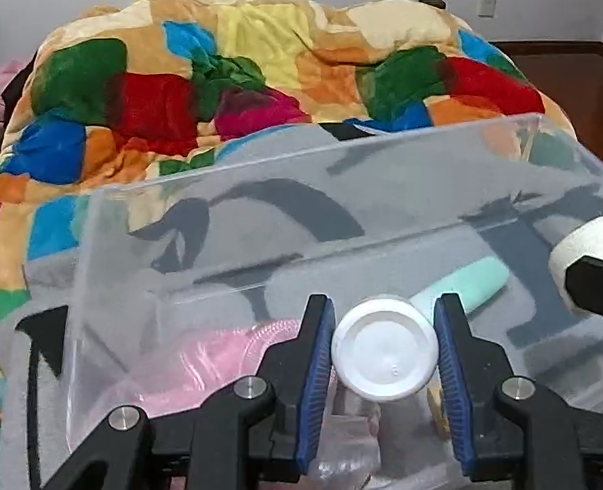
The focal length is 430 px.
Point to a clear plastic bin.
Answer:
[276,197]

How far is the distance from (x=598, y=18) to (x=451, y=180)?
2.43 meters

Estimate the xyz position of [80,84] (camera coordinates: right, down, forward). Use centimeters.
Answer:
(-32.6, -21.3, 51.8)

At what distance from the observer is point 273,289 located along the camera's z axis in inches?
9.40

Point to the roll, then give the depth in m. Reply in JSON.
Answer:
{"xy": [597, 246], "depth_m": 0.121}

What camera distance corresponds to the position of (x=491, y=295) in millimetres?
213

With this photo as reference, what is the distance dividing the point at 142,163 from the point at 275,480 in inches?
21.74

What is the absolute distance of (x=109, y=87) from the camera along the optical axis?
0.54 m

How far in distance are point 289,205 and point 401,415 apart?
11.8 cm

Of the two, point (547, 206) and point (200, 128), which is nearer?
point (547, 206)

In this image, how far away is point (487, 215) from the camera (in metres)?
0.27

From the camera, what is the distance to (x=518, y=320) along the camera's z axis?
206mm

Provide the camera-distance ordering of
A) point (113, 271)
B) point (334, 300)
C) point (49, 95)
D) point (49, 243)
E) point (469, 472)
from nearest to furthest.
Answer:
point (469, 472) → point (113, 271) → point (334, 300) → point (49, 243) → point (49, 95)

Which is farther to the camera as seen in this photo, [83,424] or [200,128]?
[200,128]

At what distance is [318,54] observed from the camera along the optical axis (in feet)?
2.26

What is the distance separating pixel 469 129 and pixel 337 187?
7.9 cm

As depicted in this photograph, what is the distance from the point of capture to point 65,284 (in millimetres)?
387

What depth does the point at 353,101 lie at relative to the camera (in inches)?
26.23

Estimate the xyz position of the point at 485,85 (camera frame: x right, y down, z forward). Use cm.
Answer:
(27.0, -23.9, 56.0)

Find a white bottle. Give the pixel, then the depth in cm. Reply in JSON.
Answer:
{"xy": [383, 358], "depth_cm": 10.5}

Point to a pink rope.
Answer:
[221,363]

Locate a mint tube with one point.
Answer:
(465,287)
